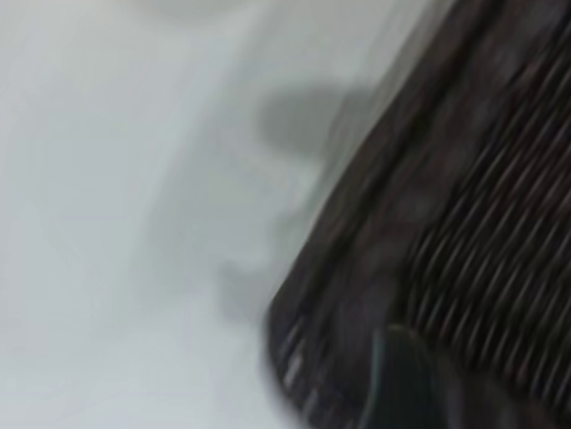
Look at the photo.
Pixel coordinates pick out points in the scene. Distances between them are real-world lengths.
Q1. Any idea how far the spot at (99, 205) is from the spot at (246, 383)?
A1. 10.3 cm

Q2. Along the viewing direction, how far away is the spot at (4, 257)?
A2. 35.0 cm

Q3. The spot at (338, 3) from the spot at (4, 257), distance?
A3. 18.7 cm

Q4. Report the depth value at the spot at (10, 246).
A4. 35.0 cm

